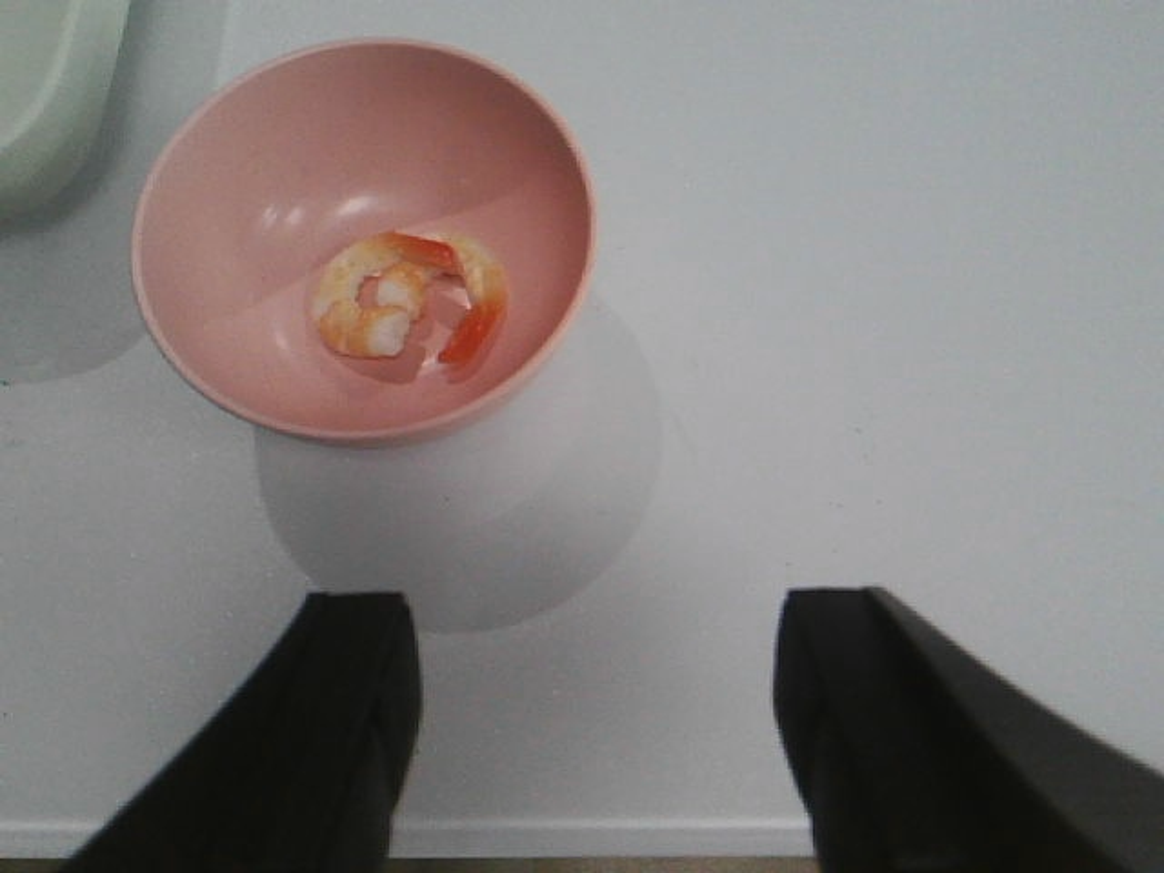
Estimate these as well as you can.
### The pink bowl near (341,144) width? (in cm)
Close to 13.2cm.

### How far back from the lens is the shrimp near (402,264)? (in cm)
I'd estimate 30.6cm.

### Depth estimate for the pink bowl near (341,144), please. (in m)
I'd estimate 0.304m.

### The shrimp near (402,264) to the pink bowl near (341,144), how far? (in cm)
The distance is about 4.5cm.

